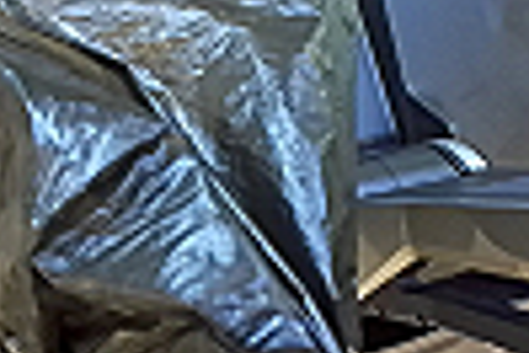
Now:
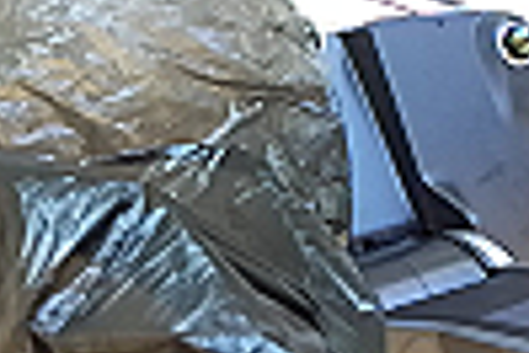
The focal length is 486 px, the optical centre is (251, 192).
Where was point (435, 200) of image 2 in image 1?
[416, 110]
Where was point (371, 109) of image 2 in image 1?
[360, 18]
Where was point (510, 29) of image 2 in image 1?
out of view
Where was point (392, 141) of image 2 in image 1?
[378, 49]
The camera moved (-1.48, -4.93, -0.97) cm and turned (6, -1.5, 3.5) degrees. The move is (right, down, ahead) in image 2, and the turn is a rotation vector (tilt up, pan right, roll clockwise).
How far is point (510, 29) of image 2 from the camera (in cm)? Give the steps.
Match in image 1: out of view, so can't triangulate
Estimated depth ≈ 57.8 cm
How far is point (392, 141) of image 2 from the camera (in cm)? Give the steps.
Match in image 1: (378, 49)
Lens distortion: small
Without the rotation = (378, 49) rotated by (-6, 1.5, -3.5) degrees = (381, 94)
Parallax in y = 94 − 141 = -47 px
Pixels from centre = 94 − 192 = -98 px
Depth = (focal length × move down − pixels from centre × move ahead) ÷ parallax = (486 × (-4.93) − (-98) × (-0.97)) ÷ (-47) = (-2395.98 − 95.06) ÷ (-47) = -2491.04 ÷ (-47) = 53.0 cm
